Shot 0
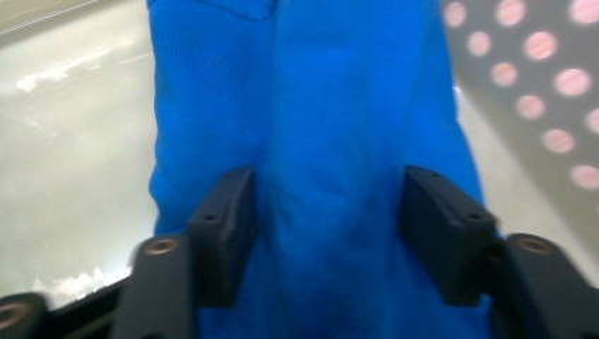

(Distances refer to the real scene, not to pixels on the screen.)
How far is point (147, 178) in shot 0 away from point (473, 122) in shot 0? 13.3cm
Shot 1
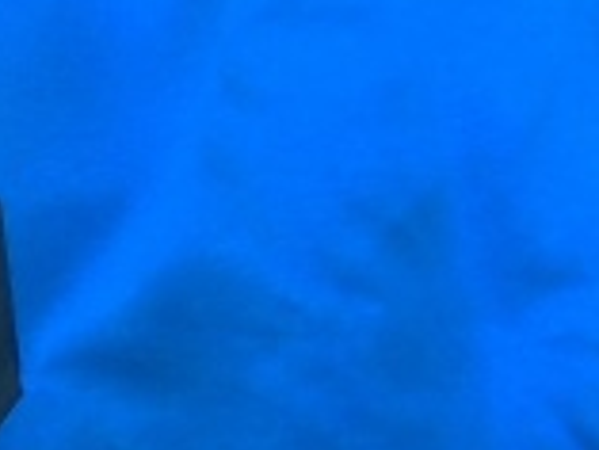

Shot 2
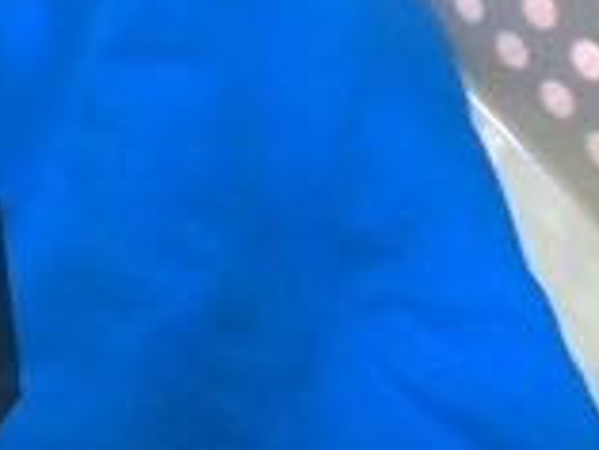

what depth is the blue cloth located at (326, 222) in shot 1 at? 12.3cm
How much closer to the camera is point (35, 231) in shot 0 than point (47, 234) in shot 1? 3.2cm
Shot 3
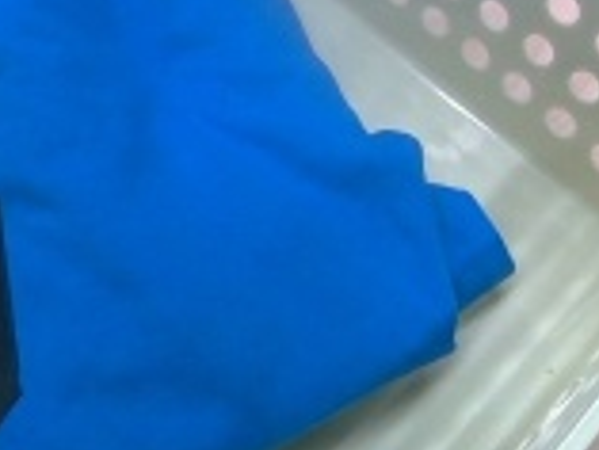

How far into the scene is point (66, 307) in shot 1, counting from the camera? 13.6cm
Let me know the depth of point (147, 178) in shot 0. 11.2cm
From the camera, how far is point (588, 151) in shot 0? 10.1cm
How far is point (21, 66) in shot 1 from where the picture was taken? 14.0cm
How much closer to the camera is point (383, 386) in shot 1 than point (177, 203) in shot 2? 3.4cm
